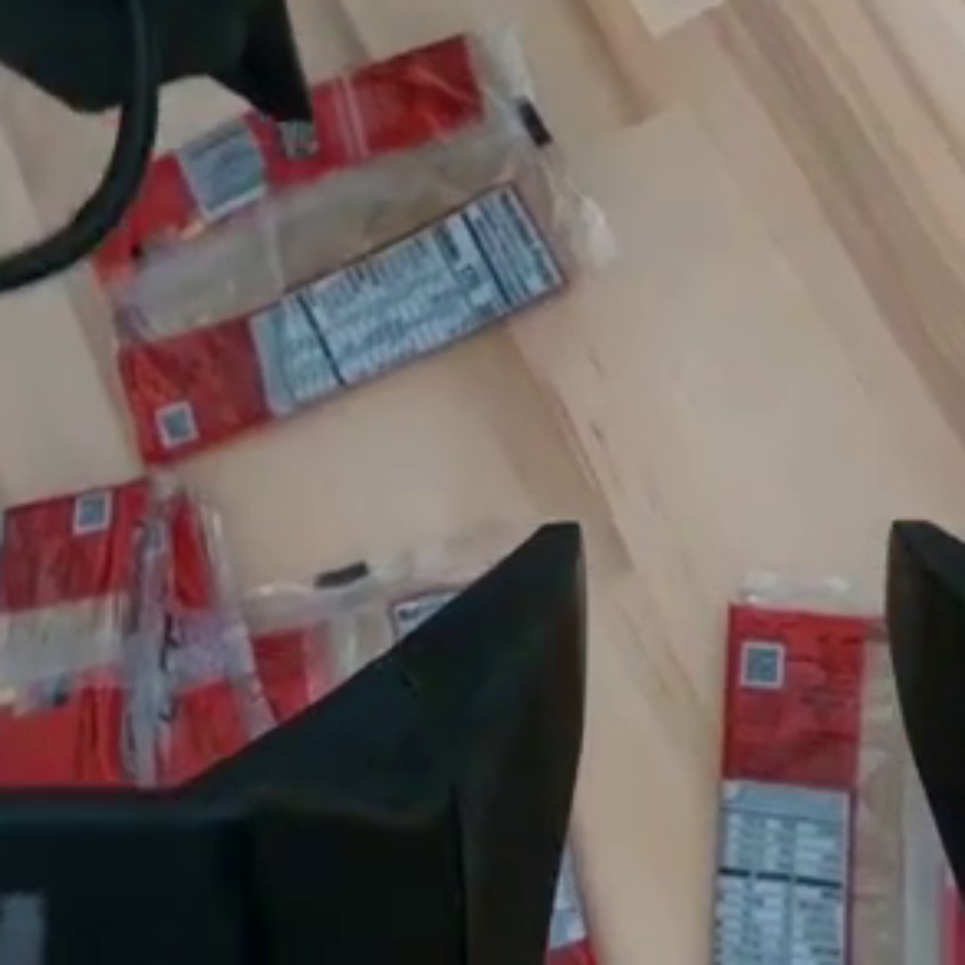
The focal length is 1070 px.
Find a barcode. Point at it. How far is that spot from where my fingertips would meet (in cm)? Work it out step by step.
Where the fingertips would meet: pixel (746, 565), depth ≈ 10.9 cm
Barcode: pixel (219, 159), depth ≈ 38.9 cm
Ahead = object depth - fingertip depth = 38.9 - 10.9 = 28.0 cm
Right of the fingertips ≈ -16.6 cm
Down from the fingertips ≈ -10.0 cm
Total distance = √(ahead² + right² + down²) = √(28.0² + (-16.6)² + (-10.0)²) = 34.1 cm
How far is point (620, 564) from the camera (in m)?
0.344
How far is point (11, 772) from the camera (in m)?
0.315
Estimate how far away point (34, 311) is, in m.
0.387
